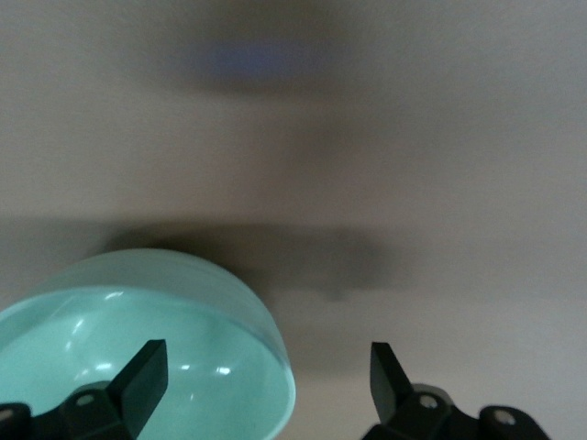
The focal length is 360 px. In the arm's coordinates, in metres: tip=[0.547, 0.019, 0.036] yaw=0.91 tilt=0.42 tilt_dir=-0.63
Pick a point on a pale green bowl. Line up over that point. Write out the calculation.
Pale green bowl: pixel (68, 338)
Spot straight below the gripper: (274, 298)
Gap right in the picture: about -0.106 m
Gap up in the picture: about -0.007 m
Picture right, in the arm's axes = (cos(yaw), sin(yaw)) = (cos(0.91), sin(0.91)) = (0.614, 0.790)
Picture up, in the arm's axes = (-sin(yaw), cos(yaw)) = (-0.790, 0.614)
Move = gap right * picture right + gap up * picture up = -0.106 * (0.614, 0.790) + (-0.007) * (-0.790, 0.614) = (-0.060, -0.088) m
New position = tip + move = (0.547, 0.019) + (-0.060, -0.088) = (0.487, -0.069) m
Length of the move = sqrt((-0.060)^2 + (-0.088)^2) = 0.107 m
Already lined up (within 0.02 m)? 0.107 >= 0.02, so no
